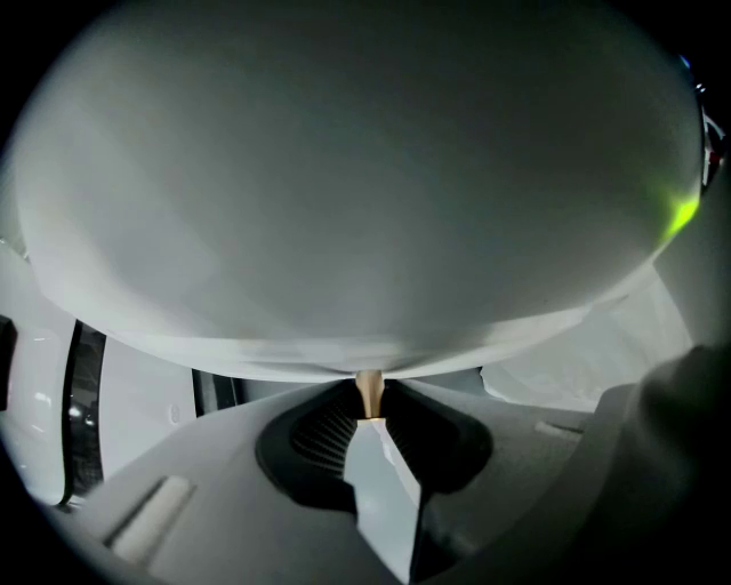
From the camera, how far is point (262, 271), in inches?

2.0 inches.

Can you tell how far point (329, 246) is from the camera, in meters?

0.048 meters.

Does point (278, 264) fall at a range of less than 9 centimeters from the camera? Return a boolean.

True

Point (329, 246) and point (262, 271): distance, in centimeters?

2.5 centimeters.

